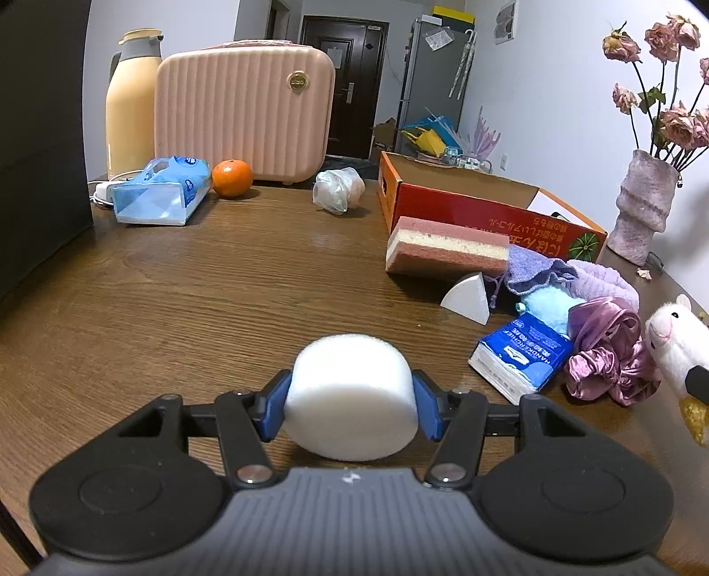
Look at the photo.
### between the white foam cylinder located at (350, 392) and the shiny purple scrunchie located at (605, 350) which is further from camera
shiny purple scrunchie

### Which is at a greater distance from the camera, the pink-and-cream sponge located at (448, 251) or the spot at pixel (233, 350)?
pink-and-cream sponge located at (448, 251)

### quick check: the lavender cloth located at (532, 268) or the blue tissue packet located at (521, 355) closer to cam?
blue tissue packet

